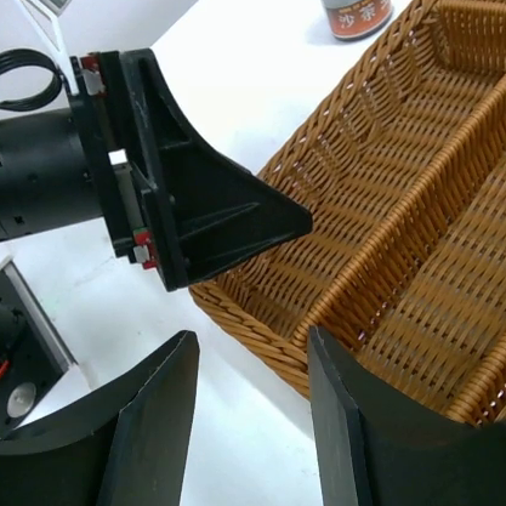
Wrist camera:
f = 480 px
The approach depth from the fingertips to the wicker tray @ [458, 164] is about one hundred forty-six millimetres.
Horizontally, the wicker tray @ [458, 164] is offset from the gripper to the right.
